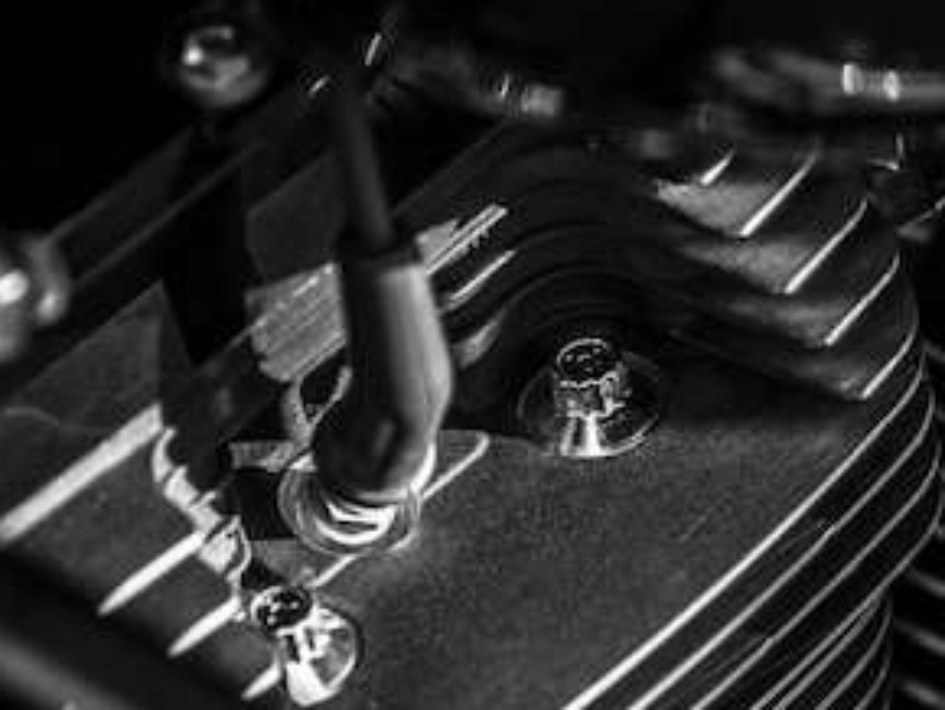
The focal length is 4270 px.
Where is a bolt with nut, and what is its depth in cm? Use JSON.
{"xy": [307, 643], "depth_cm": 70.2}
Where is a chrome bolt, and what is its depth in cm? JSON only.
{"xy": [594, 398], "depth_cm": 73.3}
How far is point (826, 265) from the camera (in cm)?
73.6
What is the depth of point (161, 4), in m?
0.695
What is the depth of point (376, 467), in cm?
68.2
